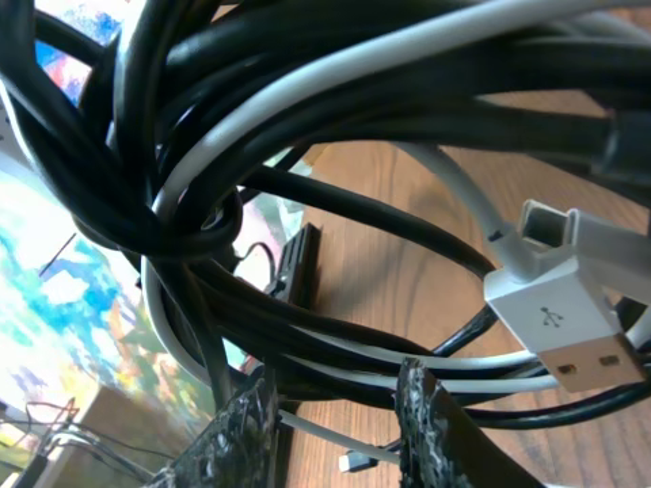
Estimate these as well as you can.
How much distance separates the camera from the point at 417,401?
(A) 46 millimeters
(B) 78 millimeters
(B)
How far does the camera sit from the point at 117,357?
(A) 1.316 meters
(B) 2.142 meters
(A)
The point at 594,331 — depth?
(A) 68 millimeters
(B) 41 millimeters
(A)
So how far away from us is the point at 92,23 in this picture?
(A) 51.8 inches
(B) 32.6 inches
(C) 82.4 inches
(B)
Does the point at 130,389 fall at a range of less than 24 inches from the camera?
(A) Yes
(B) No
(B)
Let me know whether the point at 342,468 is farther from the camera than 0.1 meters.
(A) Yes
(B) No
(A)
